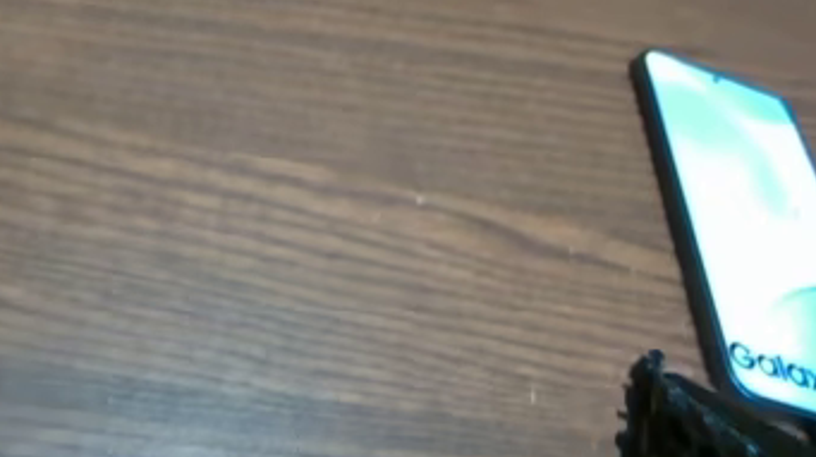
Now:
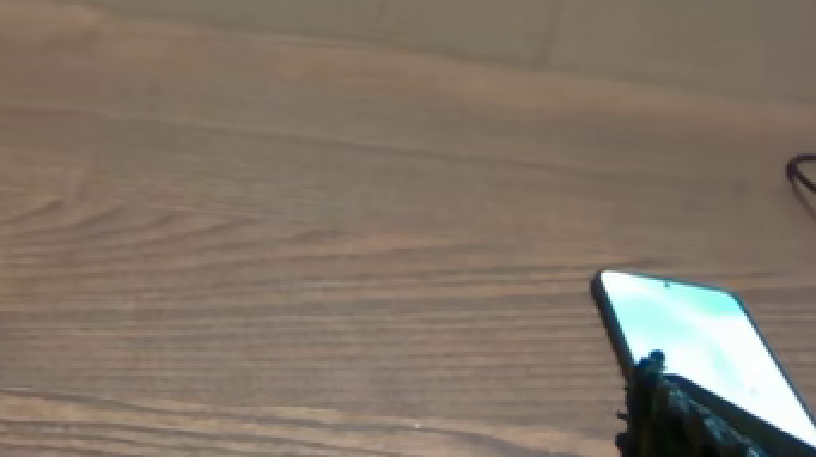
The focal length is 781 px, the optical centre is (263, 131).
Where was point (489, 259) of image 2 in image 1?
[520, 15]
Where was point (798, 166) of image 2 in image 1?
out of view
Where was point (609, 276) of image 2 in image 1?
[654, 59]
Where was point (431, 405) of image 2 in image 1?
[439, 179]
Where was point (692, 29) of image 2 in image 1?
out of view
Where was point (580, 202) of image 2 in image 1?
out of view
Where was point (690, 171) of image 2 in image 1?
out of view
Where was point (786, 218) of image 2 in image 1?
out of view
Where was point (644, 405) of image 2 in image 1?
on the gripper
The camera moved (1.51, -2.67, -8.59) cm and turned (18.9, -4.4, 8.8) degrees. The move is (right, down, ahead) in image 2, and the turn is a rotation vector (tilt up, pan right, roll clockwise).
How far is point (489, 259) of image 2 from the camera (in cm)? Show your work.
Same point in image 1: (520, 15)
Lens distortion: small
With the camera's turn undone = (520, 15) rotated by (-18.9, 4.4, -8.8) degrees = (586, 230)
Shift in x = 586 - 489 = 97 px
Pixels from centre = 586 - 263 = 323 px
Depth = (focal length × move right - pixels from centre × move ahead) / shift = (781 × 1.51 - 323 × (-8.59)) / 97 = (1179.31 - (-2774.57)) / 97 = 3953.88 / 97 = 40.8 cm
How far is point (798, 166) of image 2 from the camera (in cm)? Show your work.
Same point in image 1: out of view, so can't triangulate
Depth ≈ 56.9 cm
